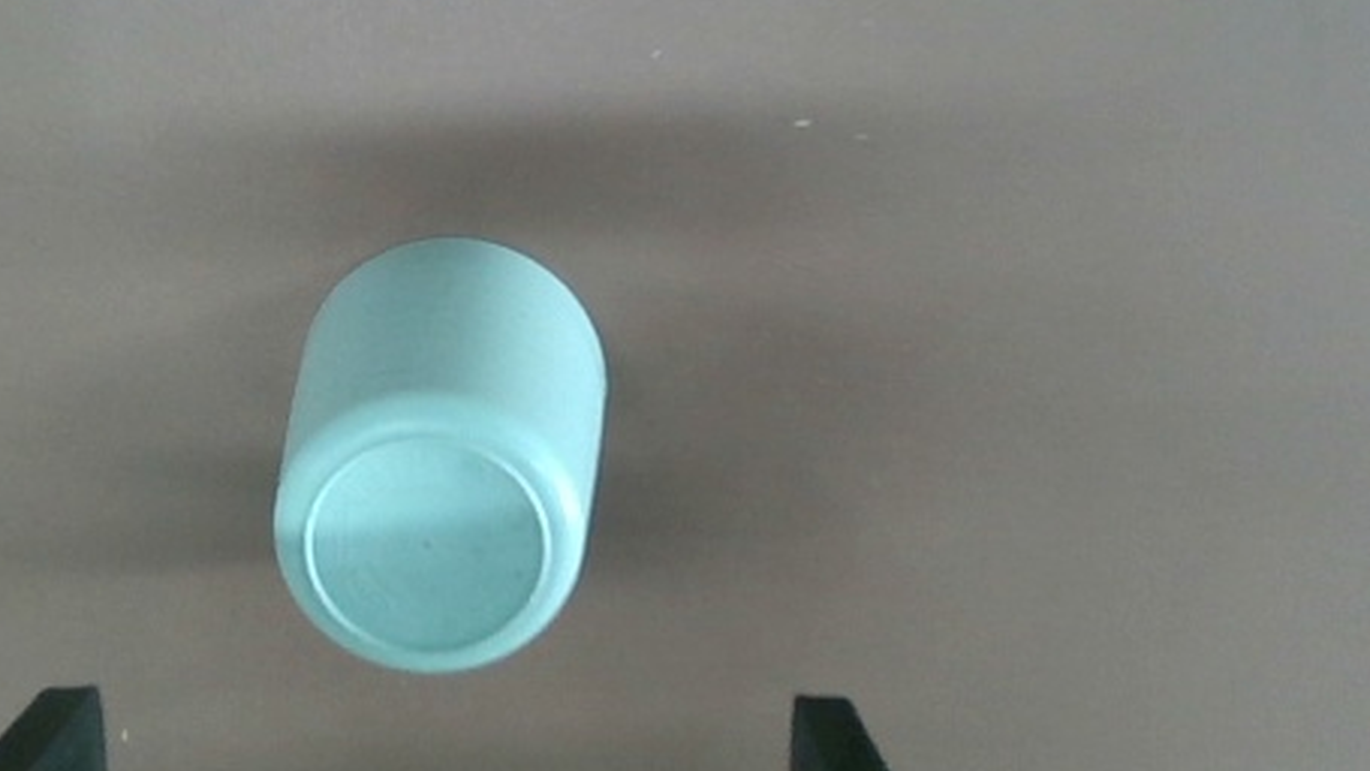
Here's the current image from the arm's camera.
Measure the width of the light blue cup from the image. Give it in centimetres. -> around 5.7 centimeters
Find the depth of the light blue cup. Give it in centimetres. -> around 20.1 centimeters
